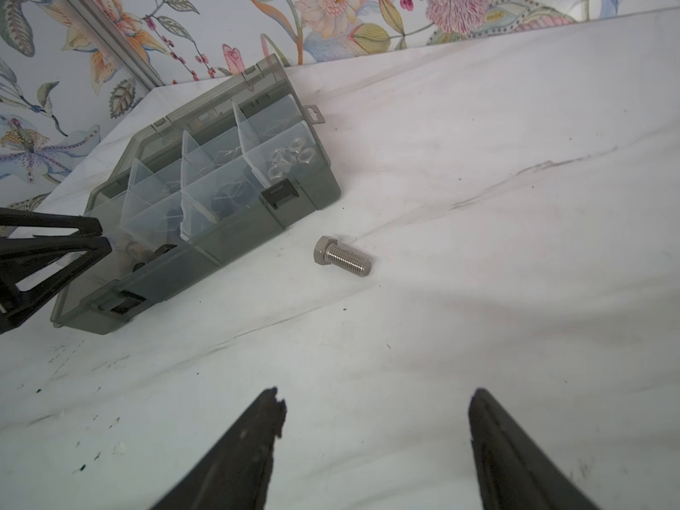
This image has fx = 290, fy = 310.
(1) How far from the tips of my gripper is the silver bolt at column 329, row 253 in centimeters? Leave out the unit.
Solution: 16.5
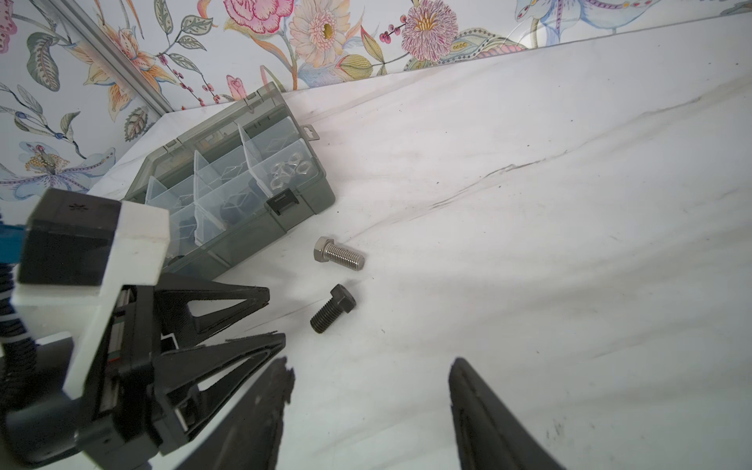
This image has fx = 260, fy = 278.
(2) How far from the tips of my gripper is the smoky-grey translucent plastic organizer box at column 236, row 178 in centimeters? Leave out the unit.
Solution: 27.9
